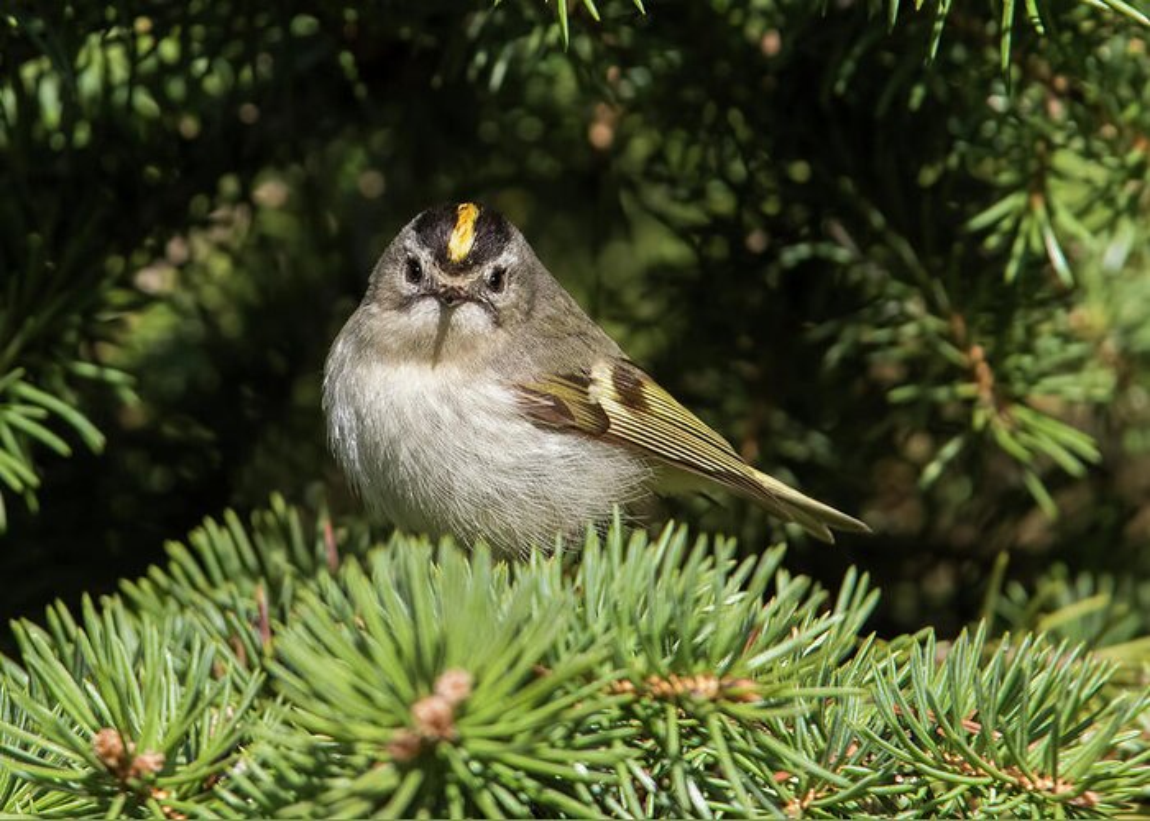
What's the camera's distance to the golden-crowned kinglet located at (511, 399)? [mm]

278

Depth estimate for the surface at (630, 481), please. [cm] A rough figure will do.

28

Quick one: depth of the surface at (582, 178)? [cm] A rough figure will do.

30

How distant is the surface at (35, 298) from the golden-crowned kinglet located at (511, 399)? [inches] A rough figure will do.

3

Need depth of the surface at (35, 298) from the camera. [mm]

245

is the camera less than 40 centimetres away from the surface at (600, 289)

Yes

